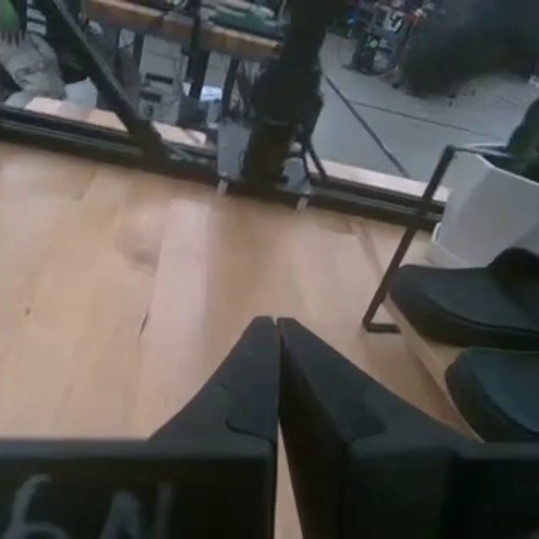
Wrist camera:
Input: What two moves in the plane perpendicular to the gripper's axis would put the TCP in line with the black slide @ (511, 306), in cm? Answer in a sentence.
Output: The alignment correction needed for the black slide @ (511, 306) in the gripper's own frame is 22.3 centimetres right and 11.8 centimetres down.
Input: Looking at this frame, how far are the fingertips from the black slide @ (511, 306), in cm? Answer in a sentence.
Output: The fingertips are 37.1 centimetres from the black slide @ (511, 306).
